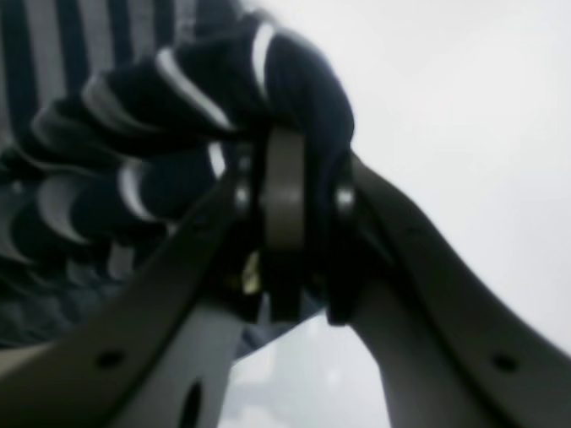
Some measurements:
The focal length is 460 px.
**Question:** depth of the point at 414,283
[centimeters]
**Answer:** 7.1 cm.

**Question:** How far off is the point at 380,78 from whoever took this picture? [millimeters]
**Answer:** 304 mm.

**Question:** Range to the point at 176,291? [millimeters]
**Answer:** 72 mm.

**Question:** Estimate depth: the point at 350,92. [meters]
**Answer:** 0.303 m.

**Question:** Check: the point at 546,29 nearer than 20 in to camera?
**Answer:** Yes.

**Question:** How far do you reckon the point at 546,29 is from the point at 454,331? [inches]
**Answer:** 12.6 in.

